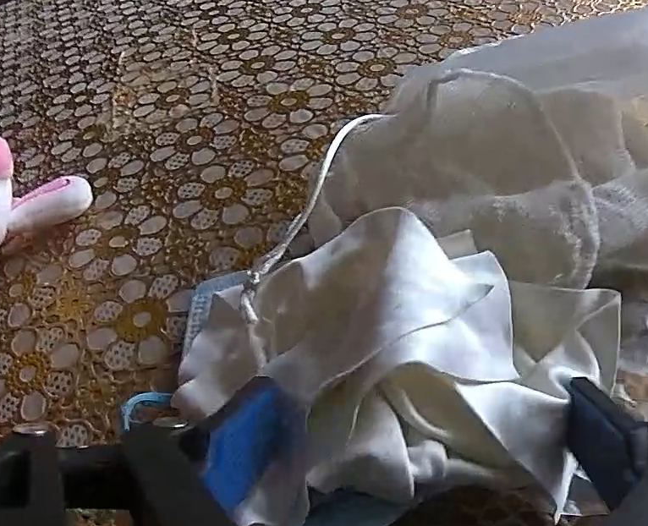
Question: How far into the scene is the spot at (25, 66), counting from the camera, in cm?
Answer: ~39.6 cm

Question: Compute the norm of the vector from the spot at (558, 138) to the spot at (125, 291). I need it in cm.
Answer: ~16.5 cm

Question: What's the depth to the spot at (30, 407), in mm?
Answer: ~203 mm

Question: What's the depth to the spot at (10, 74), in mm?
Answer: ~392 mm

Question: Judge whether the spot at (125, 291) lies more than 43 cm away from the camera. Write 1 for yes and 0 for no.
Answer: 0

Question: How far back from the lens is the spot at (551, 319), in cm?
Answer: ~16.3 cm

